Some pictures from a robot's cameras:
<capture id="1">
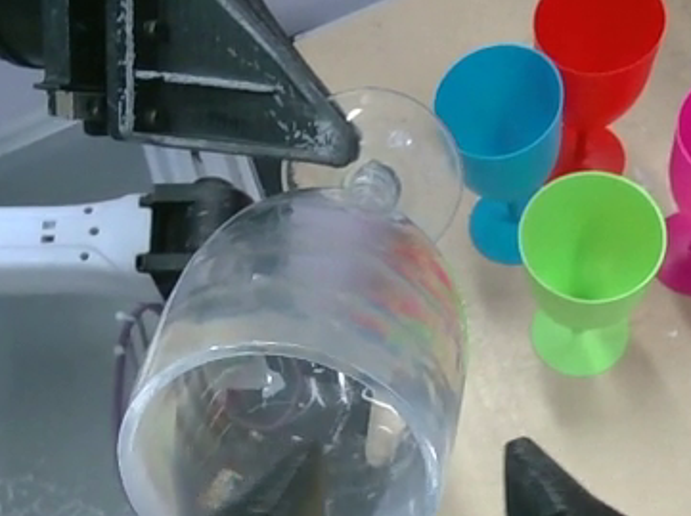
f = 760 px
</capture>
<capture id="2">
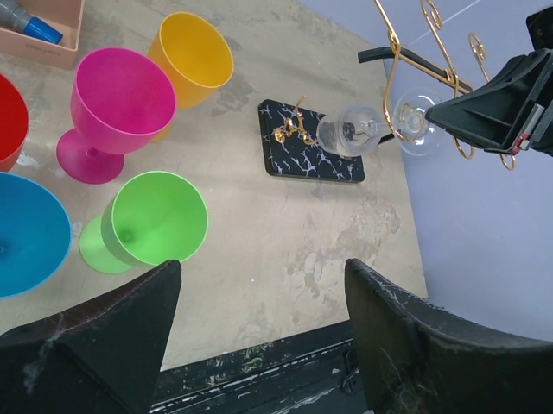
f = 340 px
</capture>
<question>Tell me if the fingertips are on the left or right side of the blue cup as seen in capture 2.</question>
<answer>right</answer>
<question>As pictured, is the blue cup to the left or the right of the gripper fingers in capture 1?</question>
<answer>right</answer>
